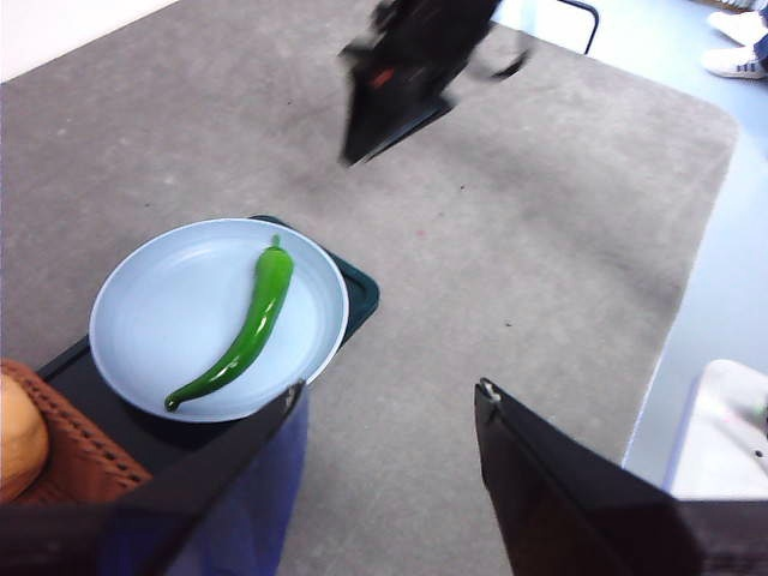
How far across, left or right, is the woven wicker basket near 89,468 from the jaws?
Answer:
To line the gripper up with the woven wicker basket near 89,468, it needs to move 19.0 centimeters left.
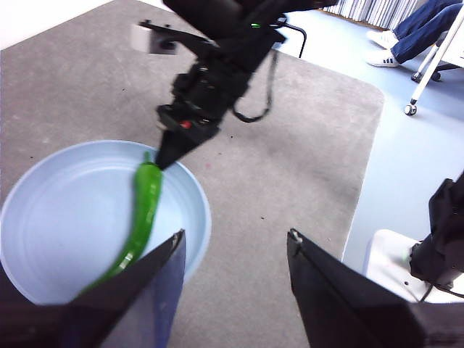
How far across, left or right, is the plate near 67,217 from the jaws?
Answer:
To line the gripper up with the plate near 67,217, it needs to move 16.9 centimeters left.
